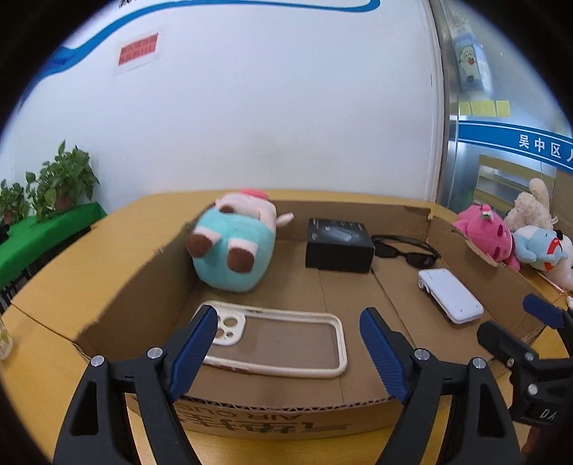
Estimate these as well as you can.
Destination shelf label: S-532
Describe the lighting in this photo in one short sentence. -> The scene is brightly and evenly lit.
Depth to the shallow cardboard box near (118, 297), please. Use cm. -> Around 12.6 cm.
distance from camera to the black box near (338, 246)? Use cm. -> Around 30.4 cm.
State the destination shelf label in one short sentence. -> The destination shelf label is S-532.
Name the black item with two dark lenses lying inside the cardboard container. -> Sunglasses
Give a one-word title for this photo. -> Assortment
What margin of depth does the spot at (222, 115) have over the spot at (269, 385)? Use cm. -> Around 56.8 cm.
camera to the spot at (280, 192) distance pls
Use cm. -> Around 83.3 cm.
